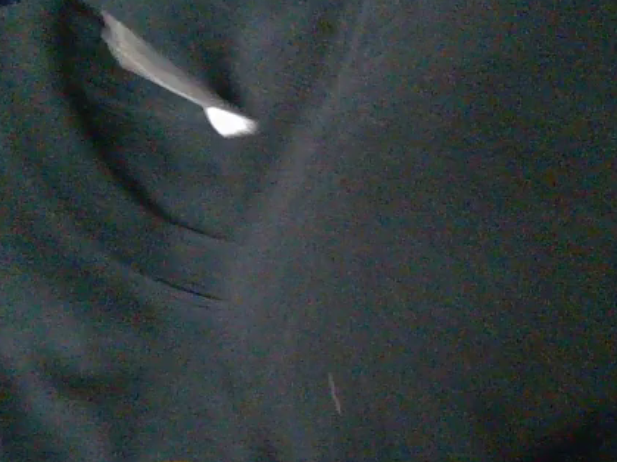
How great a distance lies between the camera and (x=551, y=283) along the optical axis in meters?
0.080

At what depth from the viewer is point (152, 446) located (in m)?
0.194

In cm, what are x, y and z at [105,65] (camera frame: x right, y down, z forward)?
(-7.0, -5.7, 20.3)

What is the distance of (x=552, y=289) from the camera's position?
0.261 feet

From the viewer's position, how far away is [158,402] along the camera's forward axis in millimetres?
195

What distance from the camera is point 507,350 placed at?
0.257 ft

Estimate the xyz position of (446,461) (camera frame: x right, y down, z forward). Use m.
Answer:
(0.019, 0.031, 0.076)

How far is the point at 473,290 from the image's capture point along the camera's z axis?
0.263 ft

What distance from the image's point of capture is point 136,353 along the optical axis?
0.195m

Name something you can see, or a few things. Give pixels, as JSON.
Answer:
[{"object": "garment", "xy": [452, 181]}]

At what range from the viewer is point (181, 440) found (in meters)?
0.191
